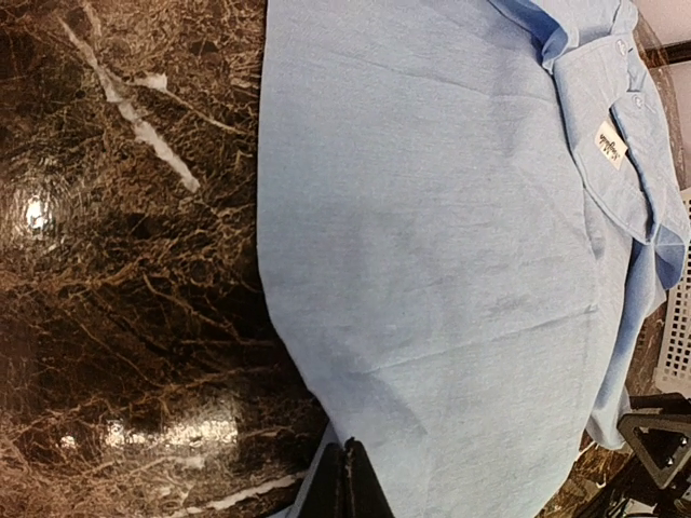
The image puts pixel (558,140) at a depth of 15.9 cm.
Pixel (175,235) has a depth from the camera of 11.5 cm.
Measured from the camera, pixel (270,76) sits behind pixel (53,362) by 2.6 cm.
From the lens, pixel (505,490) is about 13.9 cm away.
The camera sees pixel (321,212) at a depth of 13.3 cm.
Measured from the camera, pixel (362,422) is 13.0 cm away.
